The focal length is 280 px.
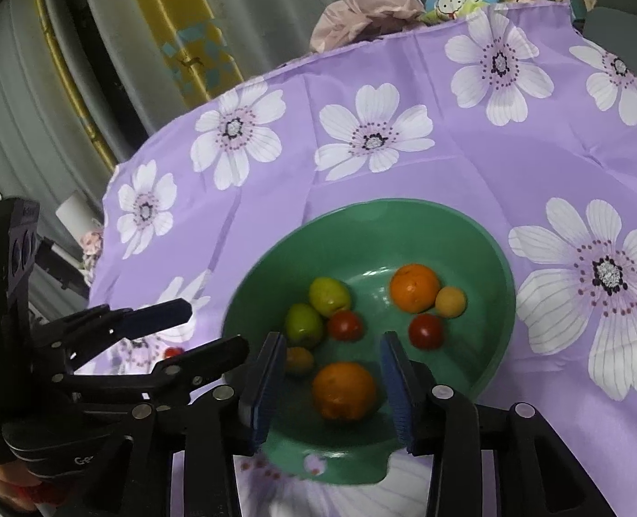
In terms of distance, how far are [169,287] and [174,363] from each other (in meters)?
0.38

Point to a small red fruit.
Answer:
(172,352)

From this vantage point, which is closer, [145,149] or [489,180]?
[489,180]

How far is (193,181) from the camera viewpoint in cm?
60.5

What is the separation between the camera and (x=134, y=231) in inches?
26.29

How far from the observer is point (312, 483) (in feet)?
0.52

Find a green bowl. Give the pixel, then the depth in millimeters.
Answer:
(474,253), 183 millimeters

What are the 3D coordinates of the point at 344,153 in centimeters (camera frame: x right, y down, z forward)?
(5.0, -20.8, 53.4)

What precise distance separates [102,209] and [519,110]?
160.9cm

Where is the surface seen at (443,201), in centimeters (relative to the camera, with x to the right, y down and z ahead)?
(15.6, -7.3, 32.7)

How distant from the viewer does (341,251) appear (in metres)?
0.27

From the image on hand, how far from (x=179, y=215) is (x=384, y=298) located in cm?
55.8

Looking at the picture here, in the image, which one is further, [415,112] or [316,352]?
[415,112]

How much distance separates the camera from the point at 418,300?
8.51 inches

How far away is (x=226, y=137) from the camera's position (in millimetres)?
568

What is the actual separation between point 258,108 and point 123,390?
0.59m

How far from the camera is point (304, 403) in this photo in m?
0.21

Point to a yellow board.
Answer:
(183, 19)

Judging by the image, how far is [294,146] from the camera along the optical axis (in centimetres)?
55.0

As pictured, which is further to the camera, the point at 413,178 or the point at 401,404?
the point at 413,178

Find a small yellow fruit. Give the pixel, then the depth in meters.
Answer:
(449, 301), 0.207 meters
